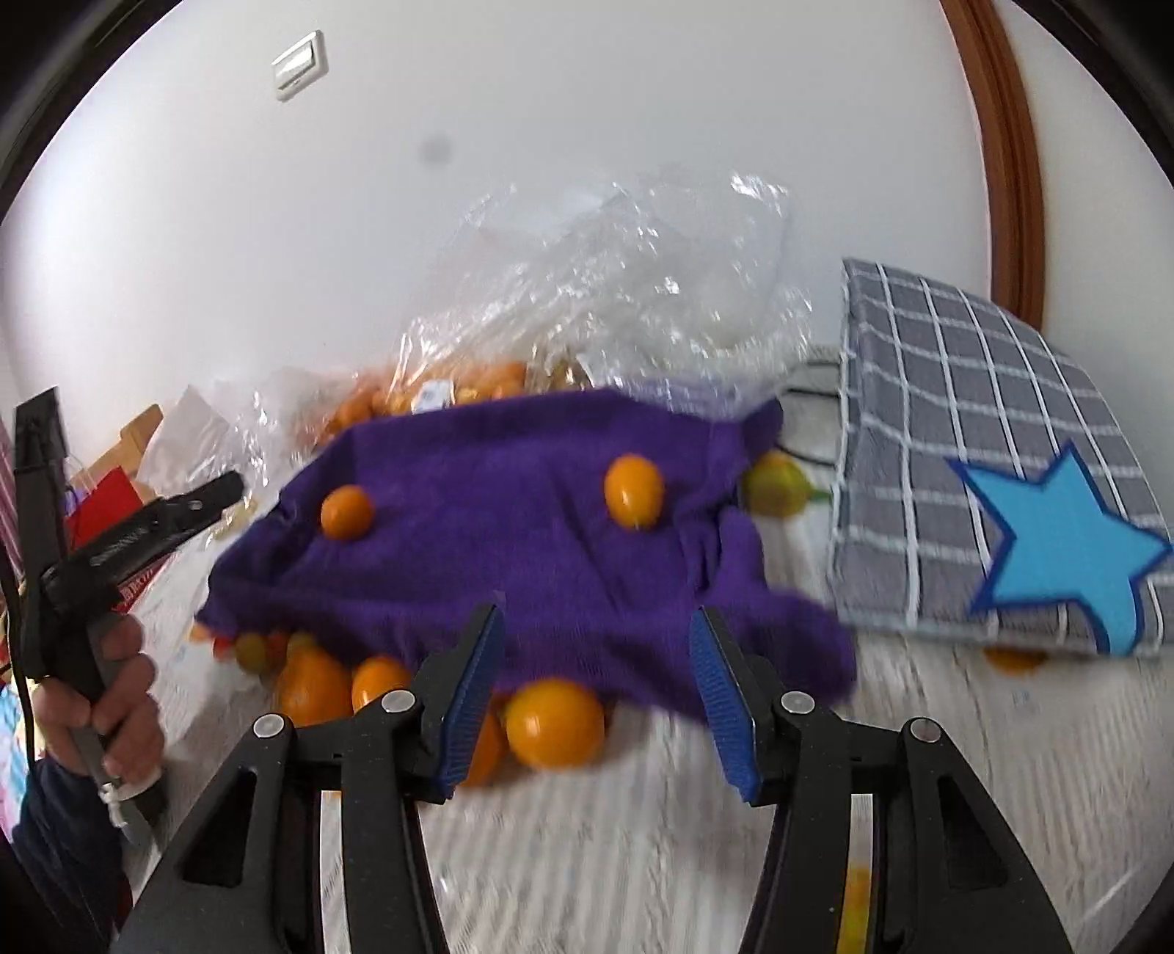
> Which way across the photo must the purple towel at (486, 498) be dragged so that it reaches the grey checked cloth at (947, 376)? Answer right or left.
right
> Does the large orange fruit at (633, 485) measure less than 60 millimeters in width?
Yes.
> Please state how far the large orange fruit at (633, 485) has to travel left/right, up/down and forward/back, in directions relative to the camera, to get to the purple towel at (486, 498). (in millimeters) Use signs: + is left and up and forward.
[92, -7, 64]
